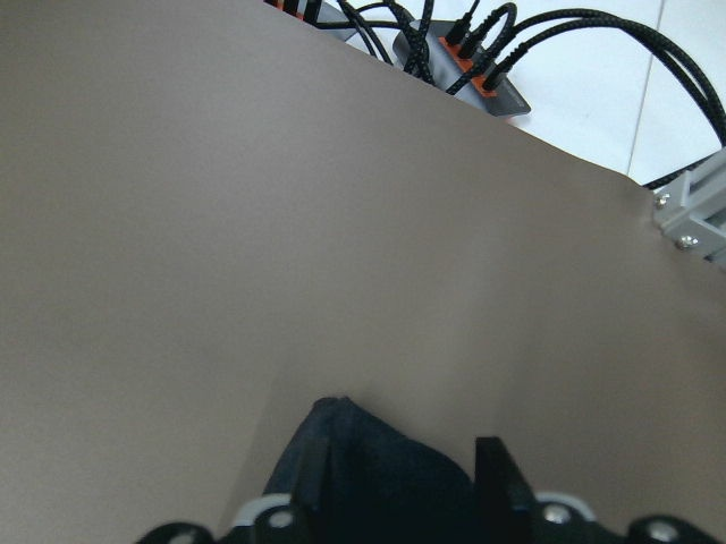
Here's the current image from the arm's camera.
Give the depth of pixel (646, 166) relative to the camera.
(A) 201 millimetres
(B) 331 millimetres
Answer:
B
Quick check: how far is pixel (600, 461) from pixel (270, 290)?
(A) 147 millimetres
(B) 97 millimetres
(C) 64 millimetres
(D) 223 millimetres
Answer:
A
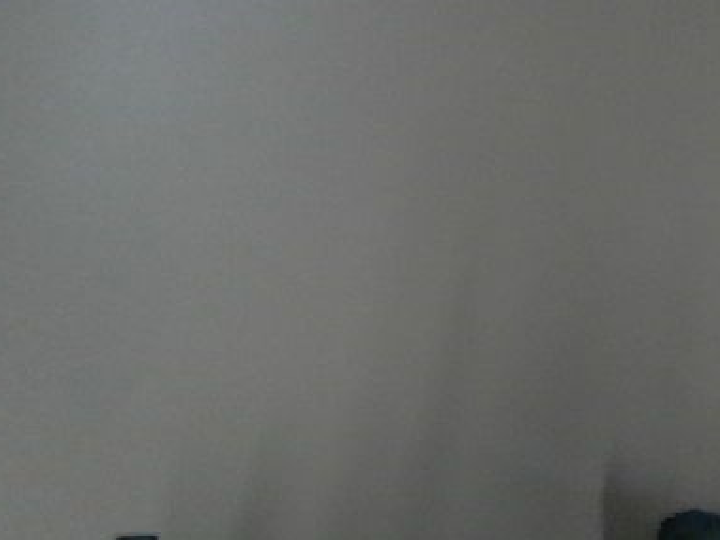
Give the depth of pixel (434, 232) relative to the camera.
(A) 676 millimetres
(B) 150 millimetres
(C) 248 millimetres
(D) 409 millimetres
Answer:
C
Quick check: how far is pixel (616, 271) from pixel (565, 252)?
(A) 17 millimetres
(B) 36 millimetres
(C) 75 millimetres
Answer:
A
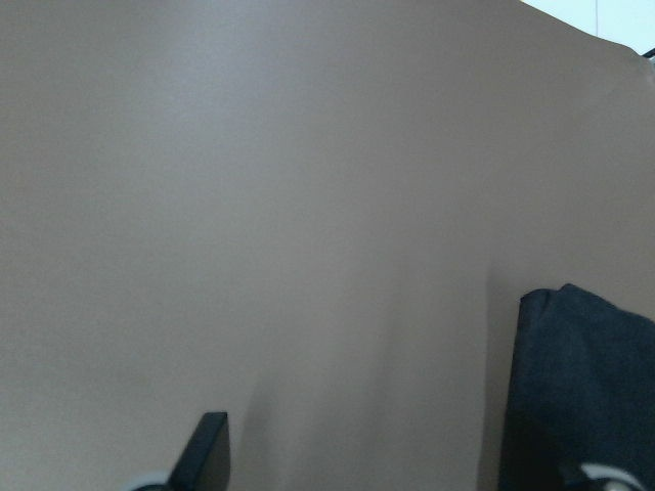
Give the depth of pixel (388, 315) relative to the camera.
(A) 200 millimetres
(B) 415 millimetres
(C) 858 millimetres
Answer:
A
Quick check: how far is pixel (199, 437) from pixel (103, 358)?
(A) 65 millimetres
(B) 121 millimetres
Answer:
A
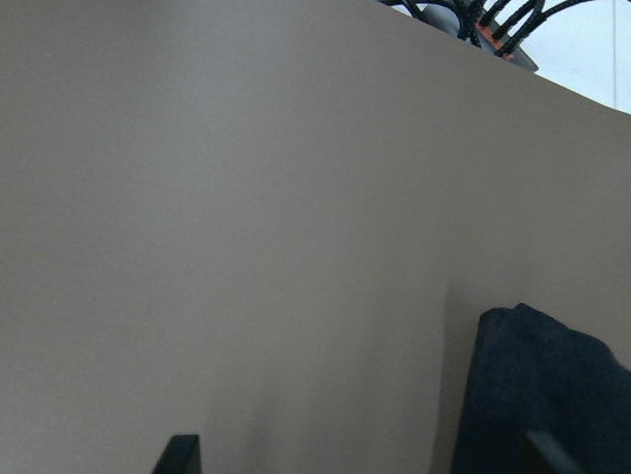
Give the depth of pixel (366, 166) relative to the camera.
(A) 271 millimetres
(B) 178 millimetres
Answer:
A
Quick check: how far is pixel (599, 388) from pixel (177, 294)?
(A) 194 millimetres
(B) 100 millimetres
Answer:
A
